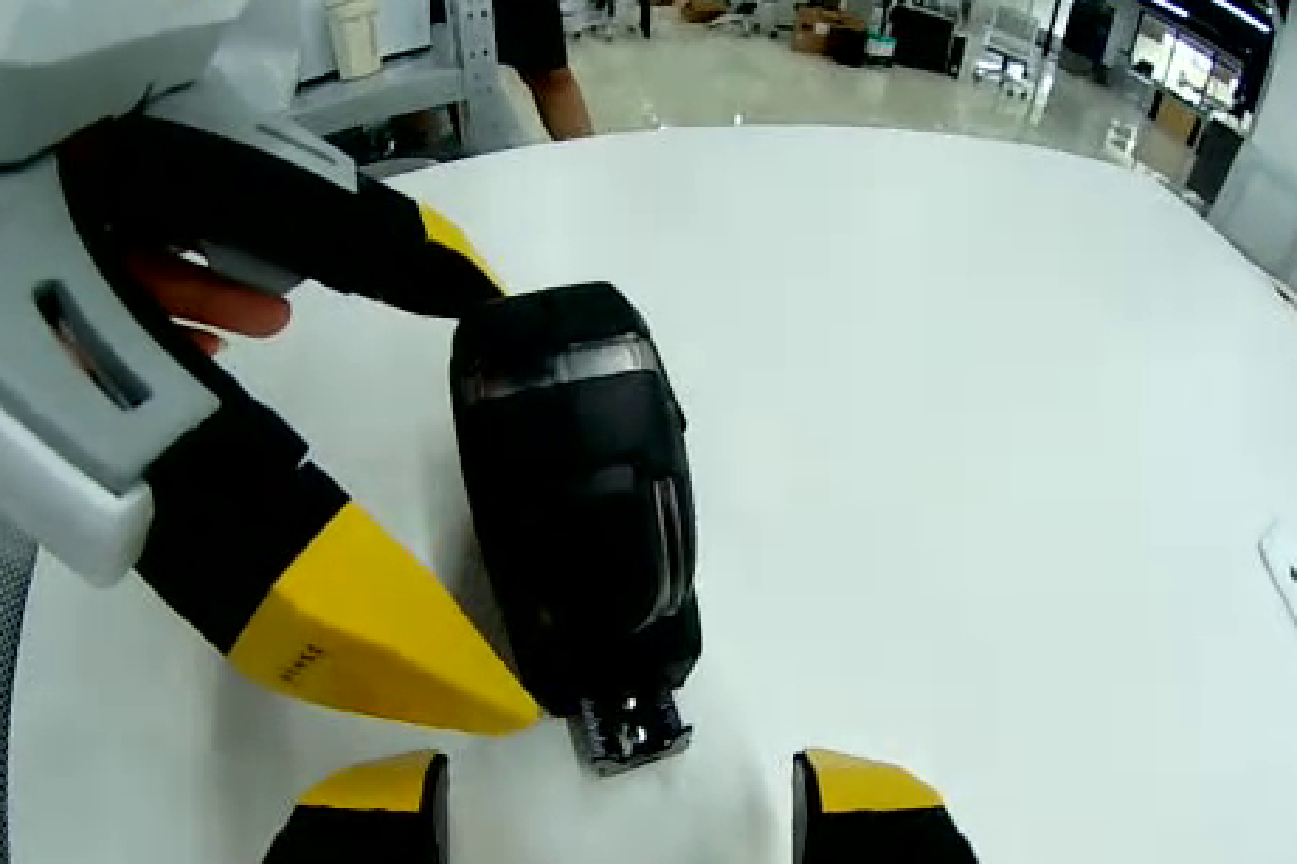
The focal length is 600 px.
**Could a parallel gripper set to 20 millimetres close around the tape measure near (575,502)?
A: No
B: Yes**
A

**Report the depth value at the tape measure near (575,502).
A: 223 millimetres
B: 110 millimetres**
B

